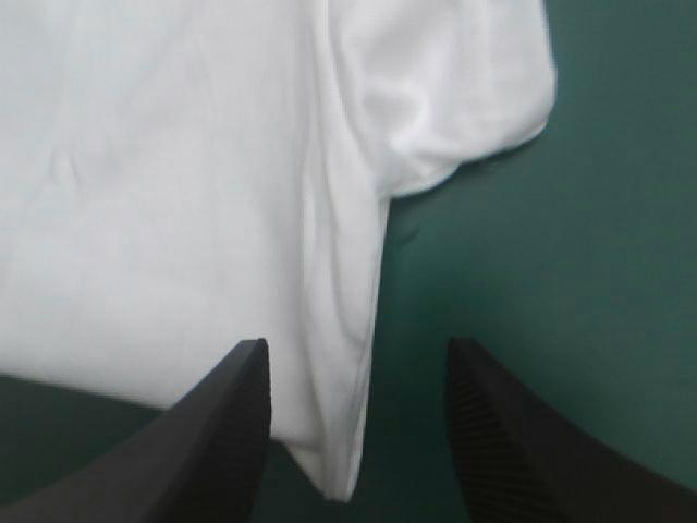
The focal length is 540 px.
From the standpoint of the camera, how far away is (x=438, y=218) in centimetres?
16.5

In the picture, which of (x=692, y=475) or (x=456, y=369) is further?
(x=692, y=475)

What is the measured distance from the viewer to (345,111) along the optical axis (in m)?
0.15

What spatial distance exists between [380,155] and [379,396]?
7.2cm

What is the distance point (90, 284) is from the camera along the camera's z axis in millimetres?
174

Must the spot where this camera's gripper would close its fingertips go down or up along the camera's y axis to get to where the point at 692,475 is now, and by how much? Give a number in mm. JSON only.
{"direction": "down", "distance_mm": 34}

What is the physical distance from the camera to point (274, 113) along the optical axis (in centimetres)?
16.6

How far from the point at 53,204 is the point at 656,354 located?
19.2 centimetres

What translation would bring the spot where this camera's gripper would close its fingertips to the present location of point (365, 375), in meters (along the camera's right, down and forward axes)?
(0.004, 0.009, 0.036)

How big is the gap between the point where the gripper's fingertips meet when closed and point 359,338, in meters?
0.03

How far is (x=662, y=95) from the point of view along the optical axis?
157 millimetres

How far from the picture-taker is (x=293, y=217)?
16.3 cm

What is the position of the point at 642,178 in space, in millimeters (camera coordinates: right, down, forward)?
(85, -17, 156)

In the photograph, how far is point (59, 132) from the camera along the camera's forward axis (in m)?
0.18

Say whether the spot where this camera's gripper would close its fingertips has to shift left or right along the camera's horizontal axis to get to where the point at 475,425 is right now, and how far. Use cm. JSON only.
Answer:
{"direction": "right", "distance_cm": 2.2}

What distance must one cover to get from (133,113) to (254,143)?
4.4 centimetres

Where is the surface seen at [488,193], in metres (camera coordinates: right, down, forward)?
(0.043, -0.013, 0.163)

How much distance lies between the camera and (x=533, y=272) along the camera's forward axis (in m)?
0.16

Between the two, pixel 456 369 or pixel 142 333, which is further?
pixel 142 333

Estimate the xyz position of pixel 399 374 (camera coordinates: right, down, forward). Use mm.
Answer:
(16, 42, 163)

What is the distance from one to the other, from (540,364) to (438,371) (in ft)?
0.10

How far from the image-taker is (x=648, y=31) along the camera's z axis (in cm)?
15.8

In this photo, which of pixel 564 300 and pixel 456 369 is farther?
pixel 564 300

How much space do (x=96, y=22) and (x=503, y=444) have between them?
183 millimetres
